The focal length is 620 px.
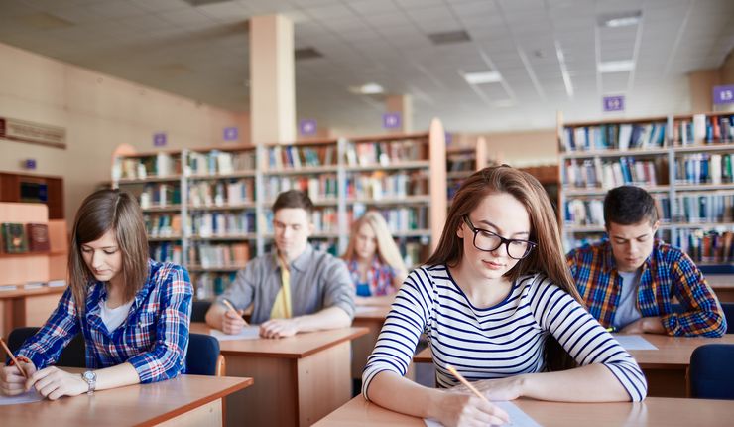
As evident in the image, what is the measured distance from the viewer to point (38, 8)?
6621 millimetres

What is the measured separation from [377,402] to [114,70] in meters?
8.88

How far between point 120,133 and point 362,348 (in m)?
7.40

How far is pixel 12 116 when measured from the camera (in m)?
7.92

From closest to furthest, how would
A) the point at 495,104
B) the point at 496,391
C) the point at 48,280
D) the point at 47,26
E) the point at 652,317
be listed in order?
1. the point at 496,391
2. the point at 652,317
3. the point at 48,280
4. the point at 47,26
5. the point at 495,104

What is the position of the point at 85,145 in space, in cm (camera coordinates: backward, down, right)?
(-909, -100, -415)

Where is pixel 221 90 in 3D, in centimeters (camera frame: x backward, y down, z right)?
(-1075, -214, -254)

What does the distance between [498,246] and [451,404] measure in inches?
16.8

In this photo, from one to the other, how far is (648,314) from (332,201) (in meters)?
4.45

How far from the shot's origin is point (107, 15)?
6895 mm

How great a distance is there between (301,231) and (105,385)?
157 cm

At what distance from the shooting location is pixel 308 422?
2.65 meters

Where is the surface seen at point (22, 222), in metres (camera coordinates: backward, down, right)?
(-5.71, 0.09, -3.19)

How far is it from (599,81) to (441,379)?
33.5 ft

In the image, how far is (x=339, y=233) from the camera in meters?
6.76

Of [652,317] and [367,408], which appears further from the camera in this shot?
[652,317]

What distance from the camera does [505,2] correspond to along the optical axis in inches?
265

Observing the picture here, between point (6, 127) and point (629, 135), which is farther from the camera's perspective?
point (6, 127)

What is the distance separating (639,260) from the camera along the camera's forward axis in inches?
102

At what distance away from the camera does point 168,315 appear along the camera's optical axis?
2.02 metres

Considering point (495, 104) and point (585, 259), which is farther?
point (495, 104)

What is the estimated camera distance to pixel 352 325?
145 inches

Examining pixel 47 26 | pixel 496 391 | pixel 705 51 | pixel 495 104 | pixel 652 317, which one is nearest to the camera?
pixel 496 391
